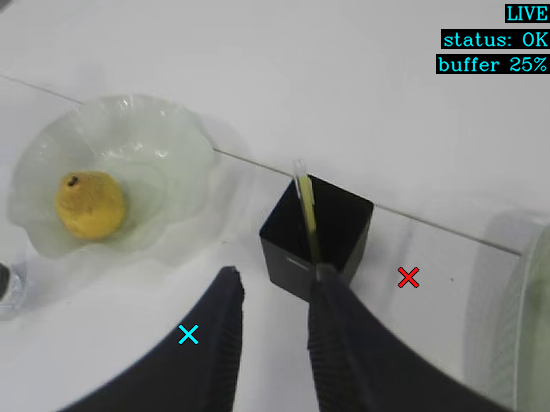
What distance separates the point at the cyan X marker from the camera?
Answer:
Somewhere near 8 cm.
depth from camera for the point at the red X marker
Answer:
I'd say 42 cm.
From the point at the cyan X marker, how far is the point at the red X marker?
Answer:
That's roughly 38 cm.
